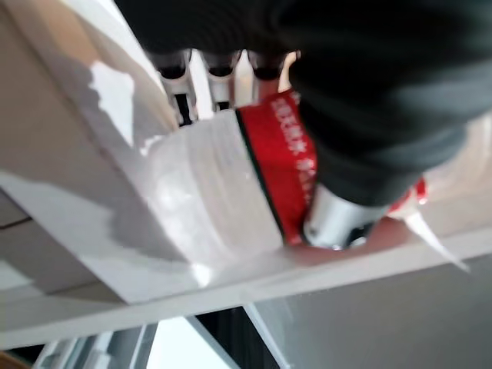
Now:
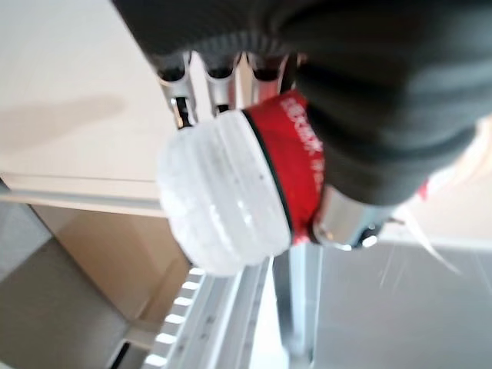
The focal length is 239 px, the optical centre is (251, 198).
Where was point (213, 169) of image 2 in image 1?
moved
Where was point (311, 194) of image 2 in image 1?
moved
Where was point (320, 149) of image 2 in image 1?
moved
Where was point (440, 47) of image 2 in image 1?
on the gripper
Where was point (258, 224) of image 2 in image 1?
moved
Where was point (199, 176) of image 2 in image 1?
moved
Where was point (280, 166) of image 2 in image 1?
moved
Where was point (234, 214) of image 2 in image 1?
moved
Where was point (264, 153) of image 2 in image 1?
moved
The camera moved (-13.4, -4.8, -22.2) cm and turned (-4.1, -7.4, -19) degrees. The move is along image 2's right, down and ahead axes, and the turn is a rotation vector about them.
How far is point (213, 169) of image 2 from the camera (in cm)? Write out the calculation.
Same point in image 1: it moved, so can't triangulate
Depth by eye ≈ 8.8 cm
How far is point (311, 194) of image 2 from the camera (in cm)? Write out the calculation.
Same point in image 1: it moved, so can't triangulate
Depth by eye ≈ 9.2 cm
